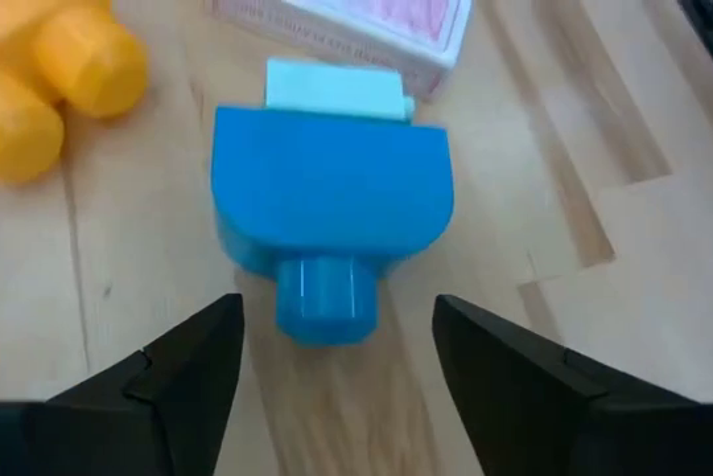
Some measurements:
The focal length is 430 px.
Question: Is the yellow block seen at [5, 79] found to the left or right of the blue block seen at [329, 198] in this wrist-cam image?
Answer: Left

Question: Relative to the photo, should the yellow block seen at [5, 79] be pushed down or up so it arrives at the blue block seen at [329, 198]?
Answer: Down

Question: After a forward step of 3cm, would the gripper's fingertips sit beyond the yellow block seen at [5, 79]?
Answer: Yes

